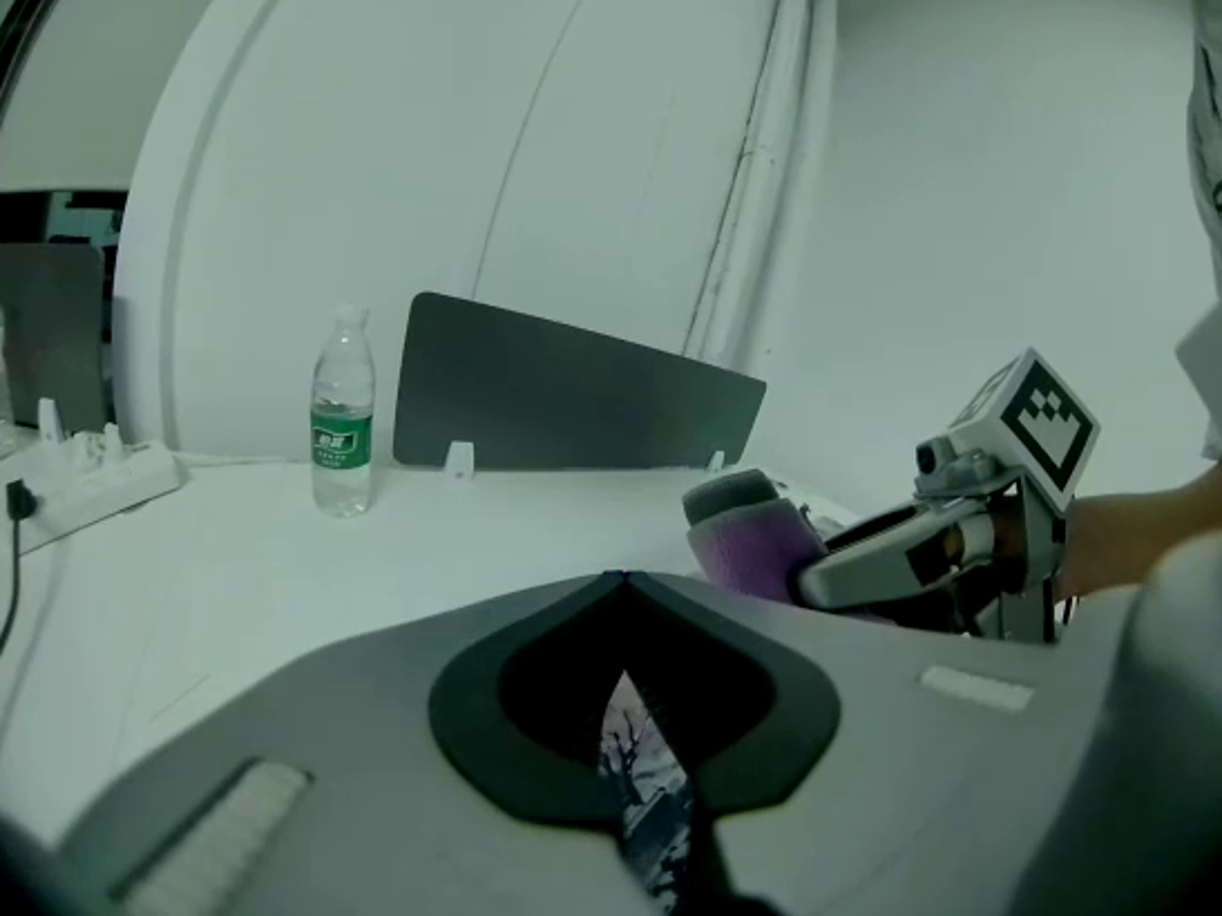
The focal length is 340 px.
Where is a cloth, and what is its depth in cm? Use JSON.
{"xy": [749, 541], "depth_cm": 15.7}
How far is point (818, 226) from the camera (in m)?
0.91
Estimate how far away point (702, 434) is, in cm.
75.5
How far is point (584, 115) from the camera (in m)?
0.49
